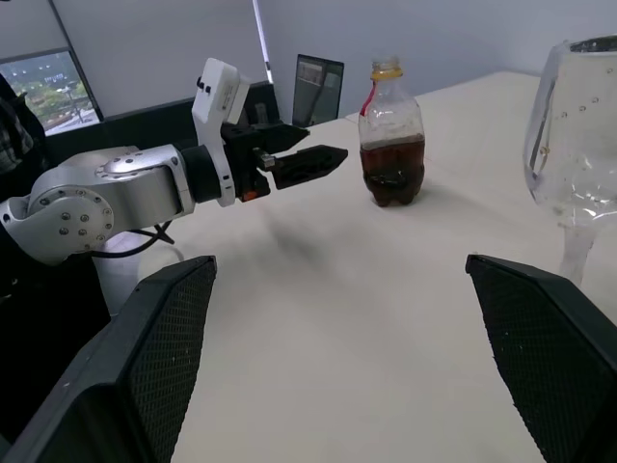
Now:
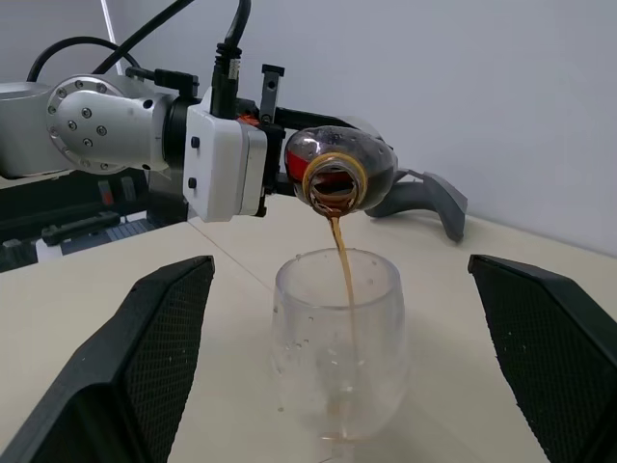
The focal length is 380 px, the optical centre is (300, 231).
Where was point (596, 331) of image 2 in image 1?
on the gripper
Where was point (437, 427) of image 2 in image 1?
out of view
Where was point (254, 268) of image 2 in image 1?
hidden
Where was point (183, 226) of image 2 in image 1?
[339, 121]
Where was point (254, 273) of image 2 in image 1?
hidden
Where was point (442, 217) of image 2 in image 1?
out of view
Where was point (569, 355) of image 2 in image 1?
on the gripper
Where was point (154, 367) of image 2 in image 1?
on the gripper
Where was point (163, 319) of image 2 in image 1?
on the gripper
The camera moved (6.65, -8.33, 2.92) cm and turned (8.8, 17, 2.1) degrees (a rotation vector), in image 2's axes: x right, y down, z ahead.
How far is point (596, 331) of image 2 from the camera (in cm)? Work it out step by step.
In image 1: it moves with the camera, so can't triangulate
Estimated depth ≈ 6.2 cm
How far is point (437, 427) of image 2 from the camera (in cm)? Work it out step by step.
In image 1: out of view, so can't triangulate
Estimated depth ≈ 29.1 cm
